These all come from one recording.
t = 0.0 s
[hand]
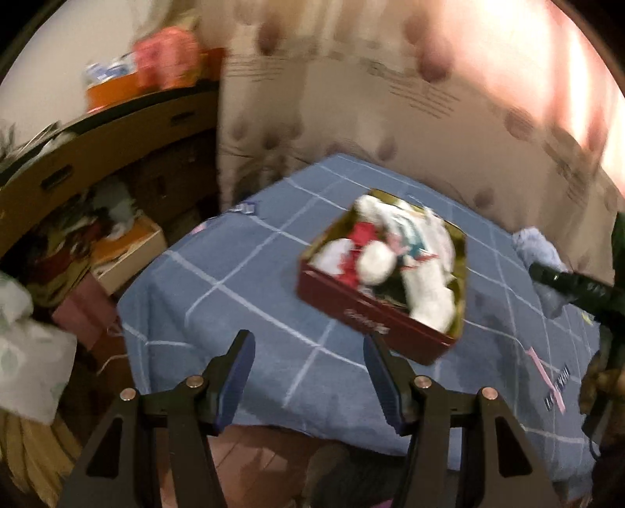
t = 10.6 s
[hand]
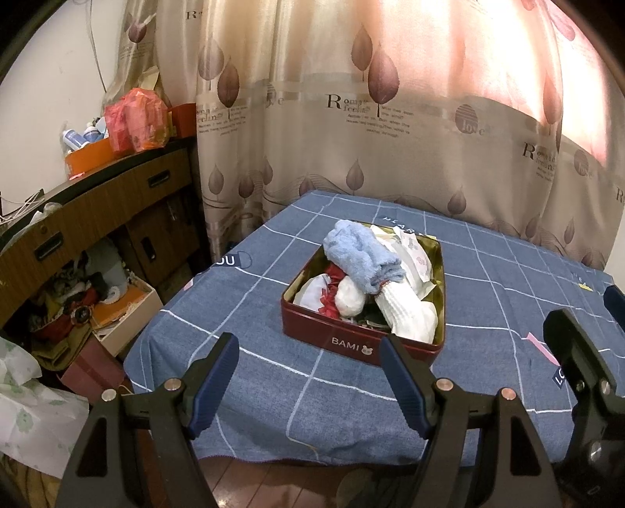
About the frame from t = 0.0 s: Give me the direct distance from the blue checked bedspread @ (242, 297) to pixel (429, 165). 21.7 inches
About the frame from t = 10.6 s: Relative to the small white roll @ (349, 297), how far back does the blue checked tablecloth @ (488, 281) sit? 3.2 inches
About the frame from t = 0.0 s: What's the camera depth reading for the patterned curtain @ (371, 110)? 19.8 inches
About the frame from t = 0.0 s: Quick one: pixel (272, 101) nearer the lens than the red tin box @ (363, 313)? Nope
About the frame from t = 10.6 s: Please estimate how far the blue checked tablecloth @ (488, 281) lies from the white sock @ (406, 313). 9.9 inches
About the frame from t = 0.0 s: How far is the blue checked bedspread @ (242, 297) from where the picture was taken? 9.9 inches
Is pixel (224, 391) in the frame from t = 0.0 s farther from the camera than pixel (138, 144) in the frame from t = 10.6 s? Nope
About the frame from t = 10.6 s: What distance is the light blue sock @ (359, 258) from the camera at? 10.2 inches
